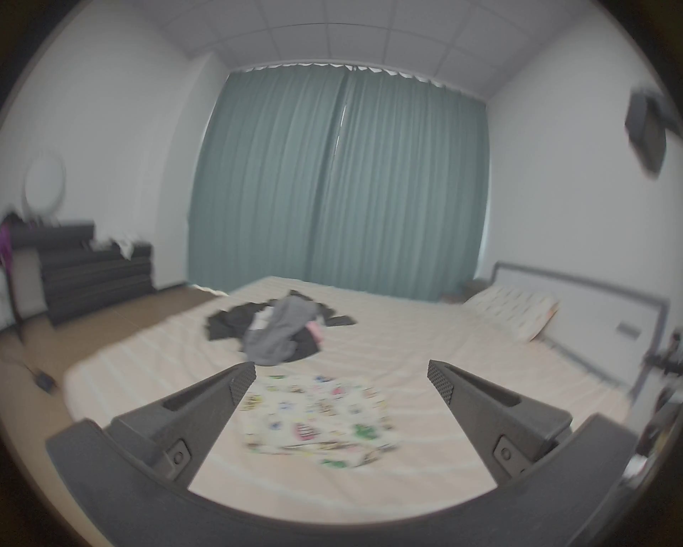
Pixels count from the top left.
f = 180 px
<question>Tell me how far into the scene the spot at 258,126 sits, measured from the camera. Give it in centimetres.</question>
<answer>Its depth is about 157.0 centimetres.</answer>
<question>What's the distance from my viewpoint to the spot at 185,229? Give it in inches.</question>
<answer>Depth: 68.3 inches.</answer>
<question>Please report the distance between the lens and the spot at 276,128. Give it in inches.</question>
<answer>The spot at 276,128 sits about 61.7 inches away.</answer>
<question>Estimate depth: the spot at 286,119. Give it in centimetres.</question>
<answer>The depth is 154.7 centimetres.</answer>
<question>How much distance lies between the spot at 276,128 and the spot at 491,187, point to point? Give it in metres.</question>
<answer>Roughly 2.360 metres in a straight line.</answer>
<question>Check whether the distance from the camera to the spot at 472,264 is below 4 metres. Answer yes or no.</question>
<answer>Yes</answer>
